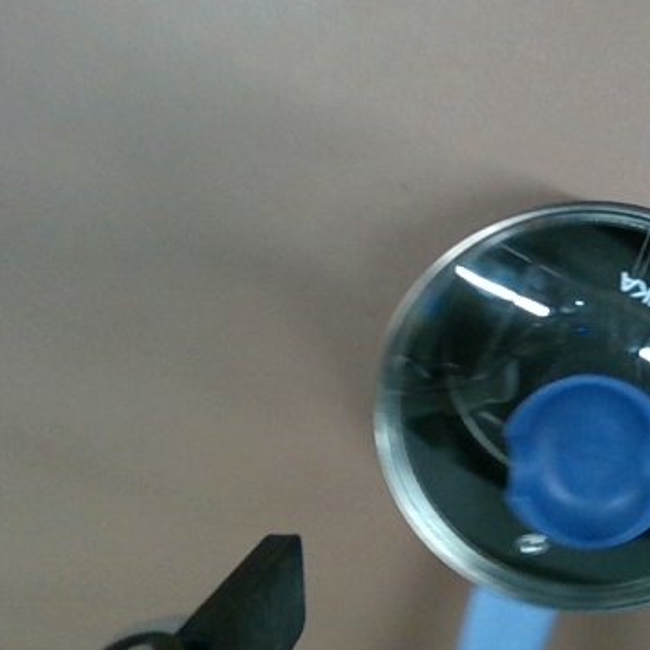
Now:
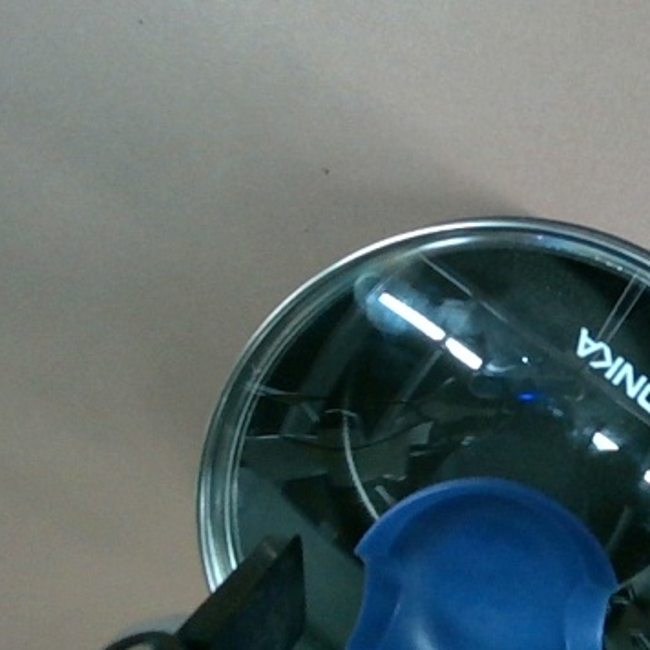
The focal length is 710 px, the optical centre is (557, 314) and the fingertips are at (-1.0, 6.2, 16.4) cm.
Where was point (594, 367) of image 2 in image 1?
[634, 297]
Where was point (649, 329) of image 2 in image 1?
out of view
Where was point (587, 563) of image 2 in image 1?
out of view
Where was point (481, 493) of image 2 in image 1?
[581, 384]
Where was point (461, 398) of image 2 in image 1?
[541, 337]
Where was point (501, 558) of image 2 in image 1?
[598, 425]
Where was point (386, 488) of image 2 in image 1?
[488, 410]
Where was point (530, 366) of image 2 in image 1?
[586, 306]
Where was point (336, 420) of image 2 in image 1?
[442, 371]
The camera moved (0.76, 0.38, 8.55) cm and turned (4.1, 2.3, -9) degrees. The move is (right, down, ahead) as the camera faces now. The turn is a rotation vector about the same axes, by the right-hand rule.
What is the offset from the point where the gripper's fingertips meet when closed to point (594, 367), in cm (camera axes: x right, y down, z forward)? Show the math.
In image 1: (634, 297)
Lens distortion: small
With the camera's turn undone = (634, 297) rotated by (-4.1, -2.3, 9) degrees = (603, 358)
Parallax in x = 603 - 594 = 9 px, too small to triangulate
Estimated depth: about 19.9 cm
Right of the camera = (x - centre x) * depth / focal length = (594 - 557) * 19.9 / 710 = 1.0 cm
Down from the camera = (y - centre y) * depth / focal length = (367 - 314) * 19.9 / 710 = 1.5 cm
Offset = (right, down, depth) - fingertips = (1.0, 1.5, 19.9) - (-1.0, 6.2, 16.4) = (2.0, -4.7, 3.5) cm
Between the fingers? no
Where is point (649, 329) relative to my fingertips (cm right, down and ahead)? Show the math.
In image 1: out of view, so can't triangulate
Estimated depth: about 19.6 cm
Right of the camera = (x - centre x) * depth / focal length = (649 - 557) * 19.6 / 710 = 2.5 cm
Down from the camera = (y - centre y) * depth / focal length = (329 - 314) * 19.6 / 710 = 0.4 cm
Offset = (right, down, depth) - fingertips = (2.5, 0.4, 19.6) - (-1.0, 6.2, 16.4) = (3.5, -5.8, 3.2) cm
Between the fingers? no
